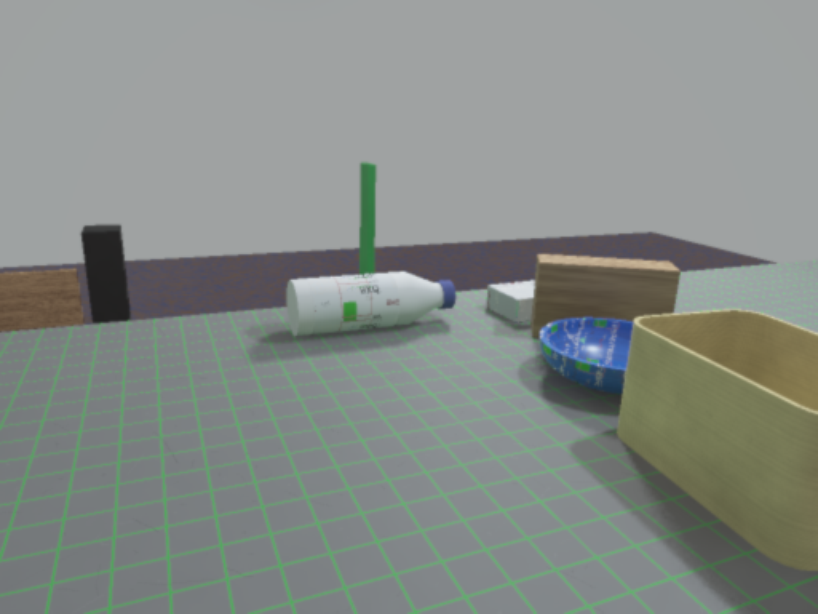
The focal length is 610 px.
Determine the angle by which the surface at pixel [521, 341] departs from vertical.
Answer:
~90°
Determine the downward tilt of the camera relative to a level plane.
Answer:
~17°
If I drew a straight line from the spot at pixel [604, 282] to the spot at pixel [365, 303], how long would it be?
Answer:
~229 mm
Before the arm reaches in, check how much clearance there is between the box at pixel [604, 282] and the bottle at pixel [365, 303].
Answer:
~79 mm
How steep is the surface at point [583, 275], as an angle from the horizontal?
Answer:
~90°
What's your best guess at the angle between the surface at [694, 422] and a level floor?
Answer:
~90°
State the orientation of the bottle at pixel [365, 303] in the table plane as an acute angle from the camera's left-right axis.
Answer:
~22°
